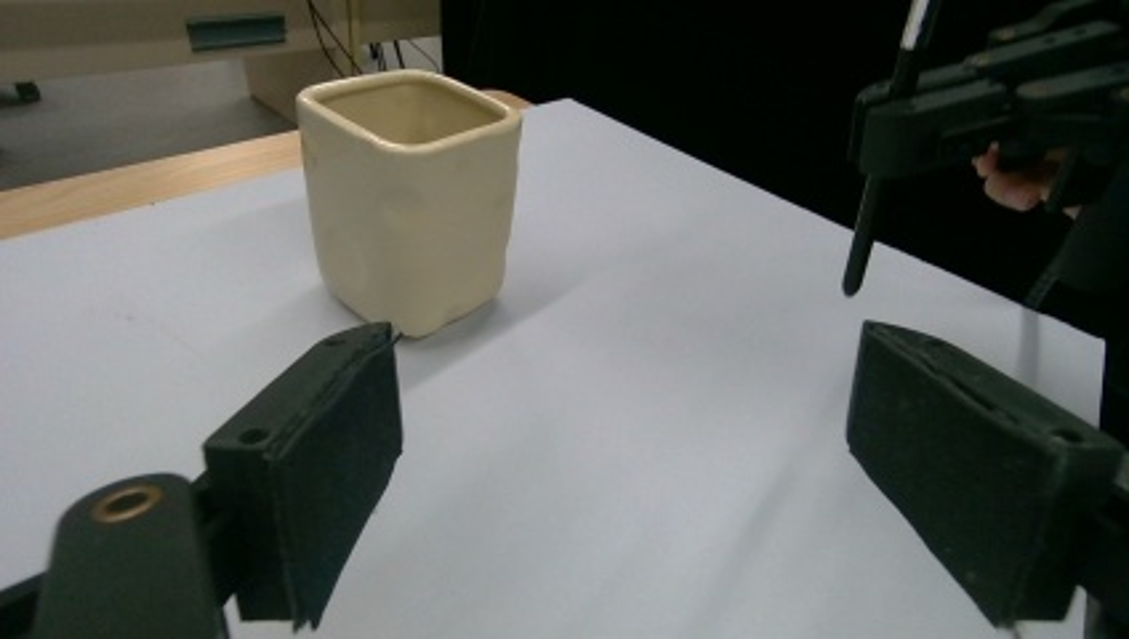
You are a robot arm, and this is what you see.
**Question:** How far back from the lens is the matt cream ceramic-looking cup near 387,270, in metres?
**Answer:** Roughly 0.261 m.

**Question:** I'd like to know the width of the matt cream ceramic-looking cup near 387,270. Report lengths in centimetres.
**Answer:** Roughly 9.7 cm.

